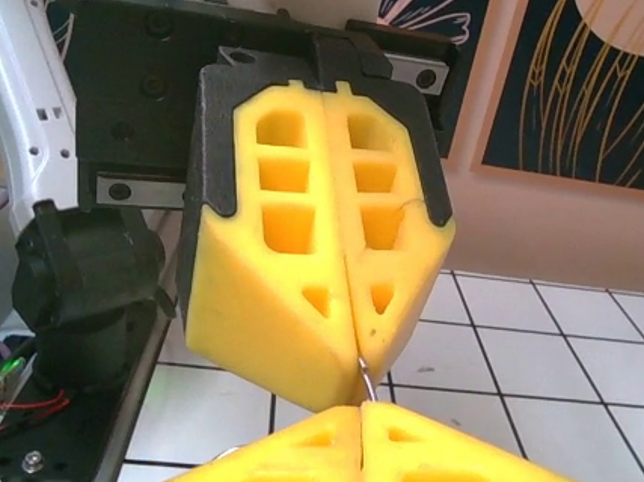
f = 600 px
<question>point column 545, row 195 further than 100 cm from cam
a. Yes
b. No</question>
<answer>b</answer>
<question>point column 619, row 475 further than 20 cm from cam
a. No
b. Yes</question>
<answer>b</answer>
<question>point column 640, row 295 further than 100 cm from cam
a. No
b. Yes</question>
<answer>a</answer>
